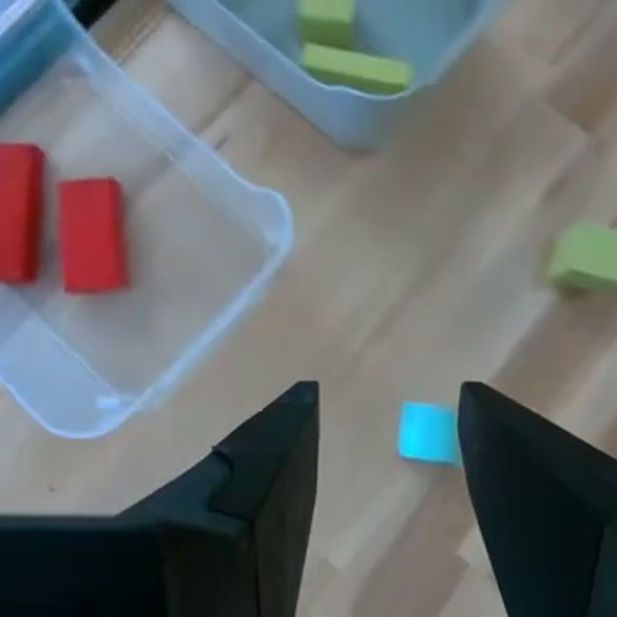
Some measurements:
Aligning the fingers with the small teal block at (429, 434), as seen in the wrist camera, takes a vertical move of 4.3in down.
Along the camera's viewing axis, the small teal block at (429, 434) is 11.9in out.
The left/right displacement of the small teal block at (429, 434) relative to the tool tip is 1.3in to the right.
